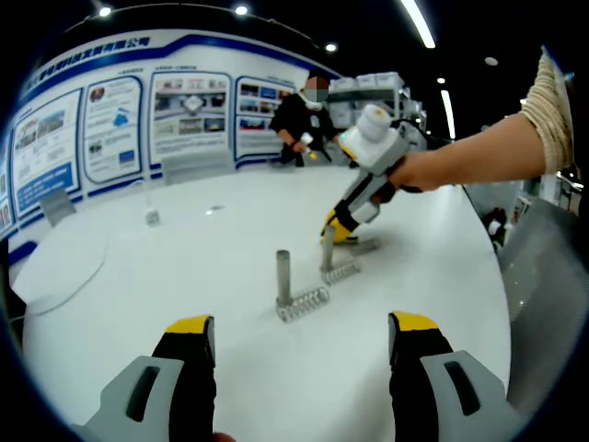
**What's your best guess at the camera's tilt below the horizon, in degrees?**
22

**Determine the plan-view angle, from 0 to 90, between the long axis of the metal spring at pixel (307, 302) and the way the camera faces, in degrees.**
56

